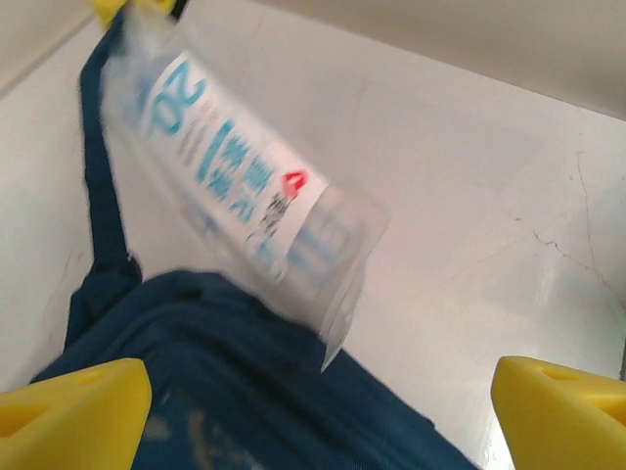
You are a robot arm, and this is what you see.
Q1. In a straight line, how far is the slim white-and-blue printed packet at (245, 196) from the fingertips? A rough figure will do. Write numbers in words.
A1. eight centimetres

